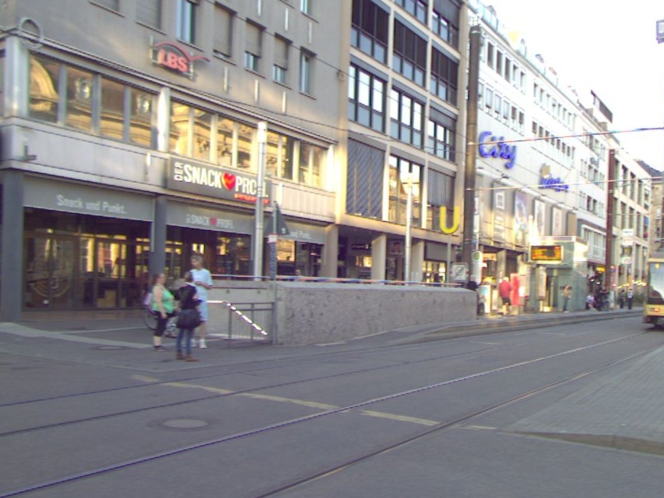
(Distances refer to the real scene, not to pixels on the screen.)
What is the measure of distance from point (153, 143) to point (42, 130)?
160 inches

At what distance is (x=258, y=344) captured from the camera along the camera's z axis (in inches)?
581

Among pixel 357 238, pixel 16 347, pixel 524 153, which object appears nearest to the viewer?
pixel 16 347

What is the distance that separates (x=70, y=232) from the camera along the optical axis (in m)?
23.9

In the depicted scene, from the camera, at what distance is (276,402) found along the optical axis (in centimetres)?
814

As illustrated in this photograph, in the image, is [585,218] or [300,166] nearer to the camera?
[300,166]

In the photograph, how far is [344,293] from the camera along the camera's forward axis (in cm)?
1793

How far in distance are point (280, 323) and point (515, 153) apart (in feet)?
131

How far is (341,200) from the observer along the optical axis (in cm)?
3067

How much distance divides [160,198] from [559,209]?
47.2 meters

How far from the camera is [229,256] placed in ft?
101

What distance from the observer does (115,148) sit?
2072cm

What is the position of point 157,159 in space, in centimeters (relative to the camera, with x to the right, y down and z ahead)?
(-561, -275, 2199)

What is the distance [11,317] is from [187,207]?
7.45m

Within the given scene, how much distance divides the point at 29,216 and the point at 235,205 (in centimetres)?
925

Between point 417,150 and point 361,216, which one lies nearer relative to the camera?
point 361,216

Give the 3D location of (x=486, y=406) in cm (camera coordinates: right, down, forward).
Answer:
(189, 185, 808)

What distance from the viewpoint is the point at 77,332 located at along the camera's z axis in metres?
16.0

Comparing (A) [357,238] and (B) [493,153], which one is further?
(B) [493,153]

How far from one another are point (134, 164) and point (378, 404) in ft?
50.6

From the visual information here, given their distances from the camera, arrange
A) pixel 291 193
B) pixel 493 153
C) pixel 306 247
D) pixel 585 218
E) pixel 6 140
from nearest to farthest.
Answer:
1. pixel 6 140
2. pixel 291 193
3. pixel 306 247
4. pixel 493 153
5. pixel 585 218

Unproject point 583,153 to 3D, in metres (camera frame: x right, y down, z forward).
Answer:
(25.88, -9.41, 69.08)

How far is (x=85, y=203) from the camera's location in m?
20.2
